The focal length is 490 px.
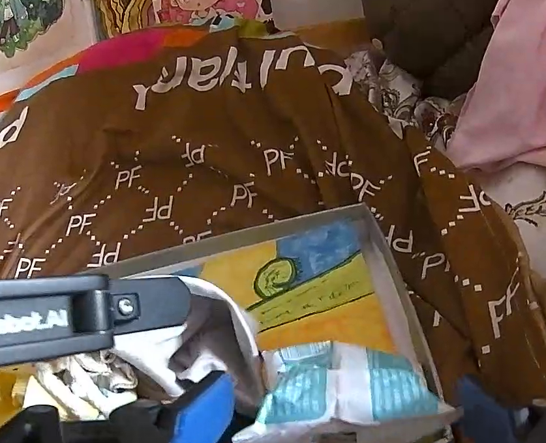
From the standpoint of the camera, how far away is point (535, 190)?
0.299 m

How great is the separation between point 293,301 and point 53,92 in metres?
0.519

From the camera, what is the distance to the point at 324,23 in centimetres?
96.9

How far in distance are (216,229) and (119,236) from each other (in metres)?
0.111

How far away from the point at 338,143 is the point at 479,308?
0.821 ft

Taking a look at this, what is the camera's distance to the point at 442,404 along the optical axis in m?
0.140

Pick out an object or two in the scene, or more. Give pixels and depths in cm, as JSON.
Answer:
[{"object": "box", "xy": [399, 294], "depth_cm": 27.8}, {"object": "crumpled blue-and-white cloth", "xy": [346, 397], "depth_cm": 14.9}]

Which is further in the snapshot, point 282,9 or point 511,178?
point 282,9

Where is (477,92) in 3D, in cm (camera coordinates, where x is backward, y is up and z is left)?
(-36.5, 11.0, -16.5)

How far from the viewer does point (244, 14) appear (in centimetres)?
96.7

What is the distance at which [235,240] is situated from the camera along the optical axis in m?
0.407

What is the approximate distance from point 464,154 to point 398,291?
0.144m

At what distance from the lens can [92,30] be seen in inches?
39.08

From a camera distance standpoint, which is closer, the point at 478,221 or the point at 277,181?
the point at 478,221

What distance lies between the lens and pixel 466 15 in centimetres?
50.7

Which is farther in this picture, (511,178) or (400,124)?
(400,124)

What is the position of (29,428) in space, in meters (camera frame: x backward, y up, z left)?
(-0.077, -0.037, 0.047)

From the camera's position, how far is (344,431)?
0.146 meters
